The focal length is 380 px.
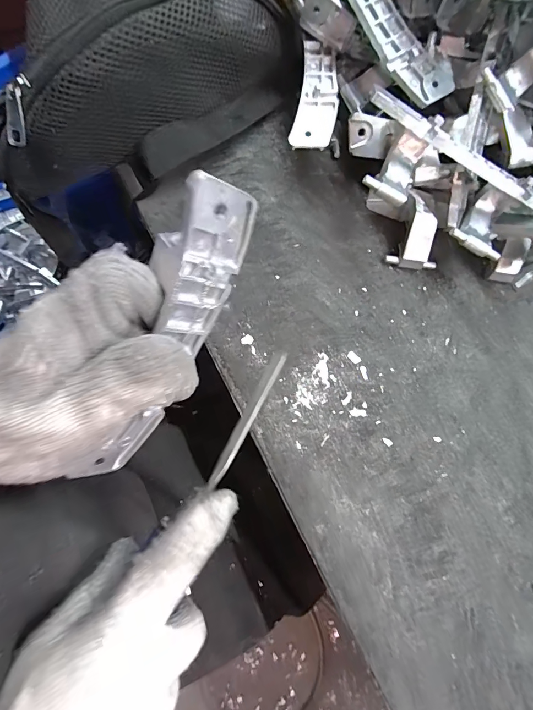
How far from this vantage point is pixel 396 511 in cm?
27.8

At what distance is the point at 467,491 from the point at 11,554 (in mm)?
278

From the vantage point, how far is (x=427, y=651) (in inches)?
10.45

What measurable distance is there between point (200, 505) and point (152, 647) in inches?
2.63

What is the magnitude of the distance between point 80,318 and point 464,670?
0.324 m

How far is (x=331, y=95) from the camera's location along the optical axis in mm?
277

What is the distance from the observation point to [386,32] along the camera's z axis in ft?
0.814

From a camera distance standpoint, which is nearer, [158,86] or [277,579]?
[158,86]

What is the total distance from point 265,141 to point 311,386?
21.4cm

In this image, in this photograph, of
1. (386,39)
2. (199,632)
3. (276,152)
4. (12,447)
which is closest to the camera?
(12,447)

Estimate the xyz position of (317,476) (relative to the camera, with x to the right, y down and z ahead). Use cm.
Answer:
(3.7, 8.7, 27.9)

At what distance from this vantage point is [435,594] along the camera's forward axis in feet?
0.889

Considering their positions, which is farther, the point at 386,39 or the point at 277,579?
the point at 277,579

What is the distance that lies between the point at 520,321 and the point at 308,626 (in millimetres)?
962

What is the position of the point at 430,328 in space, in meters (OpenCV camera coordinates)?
(0.129, -0.021, 0.299)

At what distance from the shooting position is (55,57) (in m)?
0.232

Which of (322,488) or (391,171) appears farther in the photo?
(322,488)

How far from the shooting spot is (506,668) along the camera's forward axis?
26.7cm

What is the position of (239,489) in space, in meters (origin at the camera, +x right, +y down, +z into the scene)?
(-0.031, 0.155, 0.452)

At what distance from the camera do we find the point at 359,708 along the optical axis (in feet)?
3.085

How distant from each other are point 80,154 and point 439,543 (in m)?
0.396

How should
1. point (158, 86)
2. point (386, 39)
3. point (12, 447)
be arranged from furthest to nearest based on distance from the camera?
point (158, 86) > point (386, 39) > point (12, 447)

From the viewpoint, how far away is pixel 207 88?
11.76 inches
